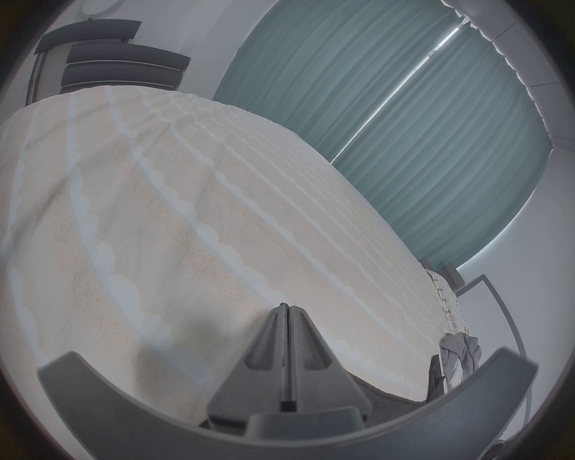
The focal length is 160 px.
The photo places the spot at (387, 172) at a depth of 112 centimeters.
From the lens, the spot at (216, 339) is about 8 centimeters away.
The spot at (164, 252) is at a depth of 9 centimeters.
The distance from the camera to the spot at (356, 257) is 28 centimeters.
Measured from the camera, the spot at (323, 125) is 118 centimeters away.
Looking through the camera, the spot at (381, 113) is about 95 centimeters away.
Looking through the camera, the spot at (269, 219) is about 19 centimeters away.
